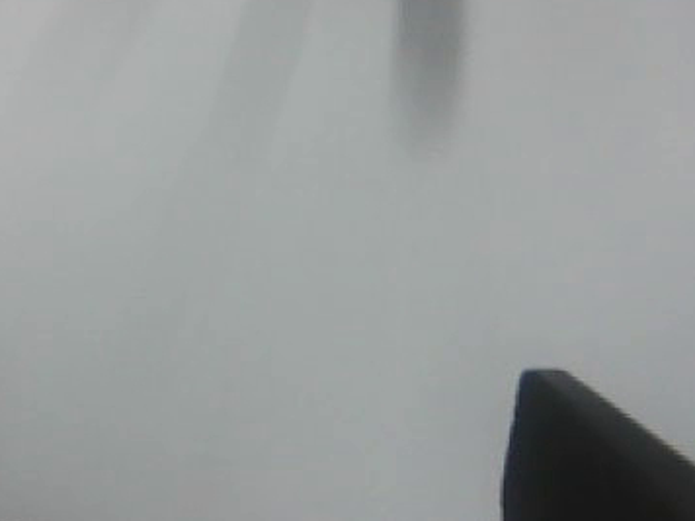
<question>Checking: how far is point x=621, y=496 from my camera right now? Measure in mm.</question>
<answer>The estimated depth of point x=621, y=496 from the camera is 96 millimetres.</answer>
<question>From this vantage point, how far off is point x=608, y=96? Measure in mm.</question>
<answer>The range from the camera to point x=608, y=96 is 464 millimetres.</answer>
<question>Of point x=508, y=422 and point x=557, y=16, is the latter farther from the camera? True or false?</question>
<answer>True</answer>
<question>How far from the camera would you say point x=524, y=196 is? Measure in mm.</question>
<answer>Looking through the camera, point x=524, y=196 is about 429 millimetres away.</answer>
<question>From this vantage point, how far off is point x=395, y=213? Measure in mm.</question>
<answer>The camera sees point x=395, y=213 at a depth of 422 millimetres.</answer>
<question>What depth does the camera see point x=613, y=280 at? Measure in mm.</question>
<answer>Point x=613, y=280 sits 407 millimetres from the camera.</answer>
